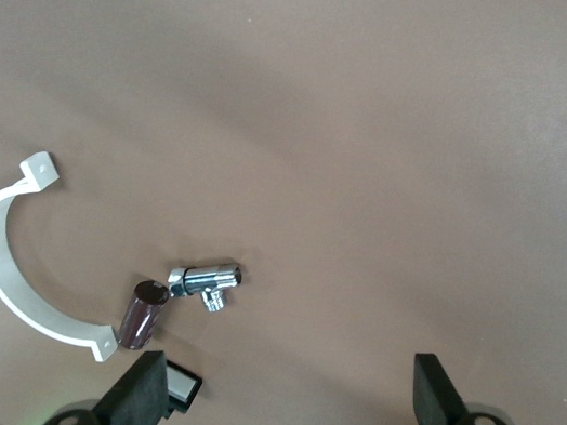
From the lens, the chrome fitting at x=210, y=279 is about 34.4 centimetres away.
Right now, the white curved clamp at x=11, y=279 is 35.8 centimetres from the gripper tips.
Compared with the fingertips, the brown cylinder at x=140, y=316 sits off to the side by 14.1 centimetres to the left.
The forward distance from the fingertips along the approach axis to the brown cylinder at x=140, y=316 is 19.2 centimetres.
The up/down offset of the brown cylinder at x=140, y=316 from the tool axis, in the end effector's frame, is 4.0 centimetres down.
